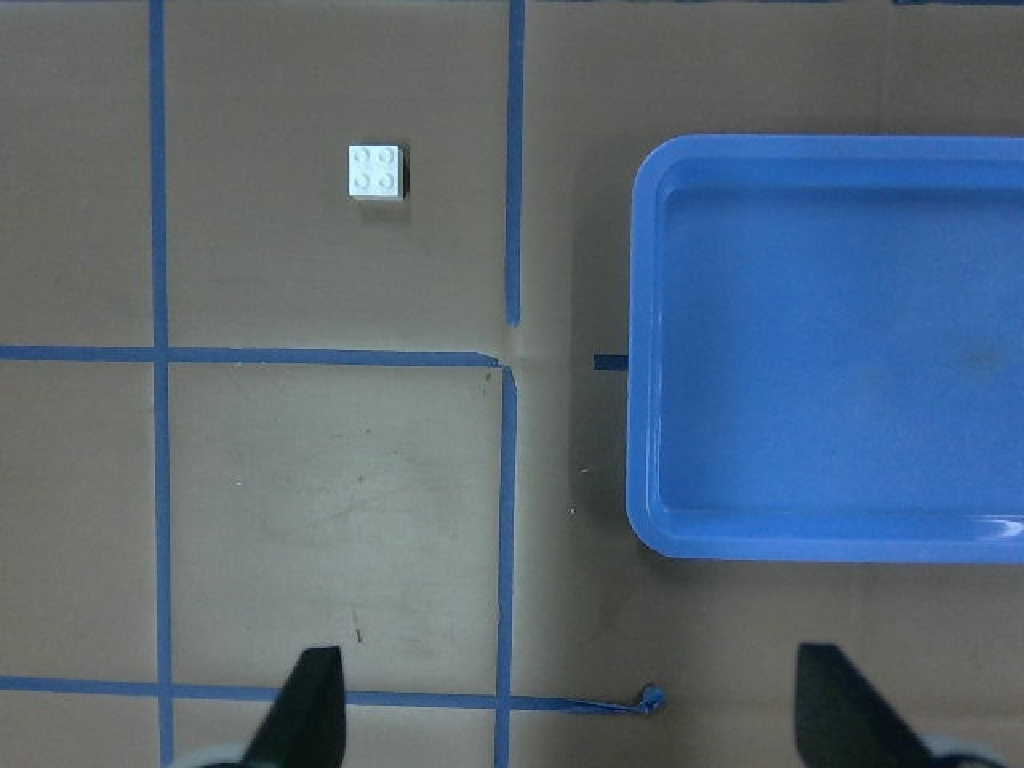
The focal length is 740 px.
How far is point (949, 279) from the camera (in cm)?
48.7
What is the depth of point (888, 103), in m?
0.482
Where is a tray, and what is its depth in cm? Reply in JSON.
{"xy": [826, 312], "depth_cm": 49.1}
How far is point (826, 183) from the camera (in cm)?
48.2
